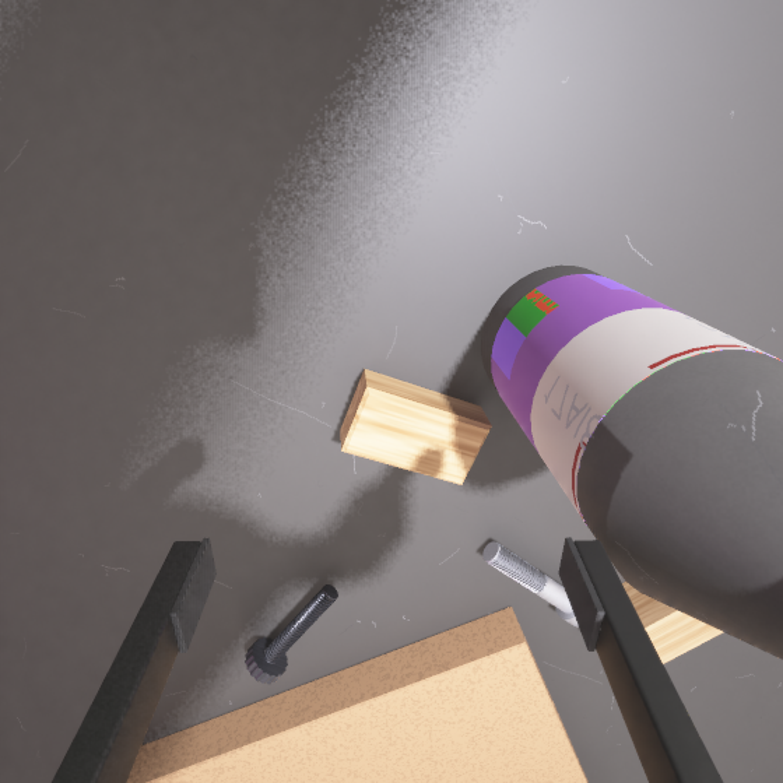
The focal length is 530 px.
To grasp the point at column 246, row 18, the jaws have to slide left.
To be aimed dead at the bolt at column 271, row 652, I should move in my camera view down.
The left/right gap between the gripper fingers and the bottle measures 2.0 inches right.
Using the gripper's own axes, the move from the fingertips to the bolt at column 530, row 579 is 2.5 inches right, 4.0 inches down and 3.5 inches forward.
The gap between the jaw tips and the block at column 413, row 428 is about 3.2 inches.
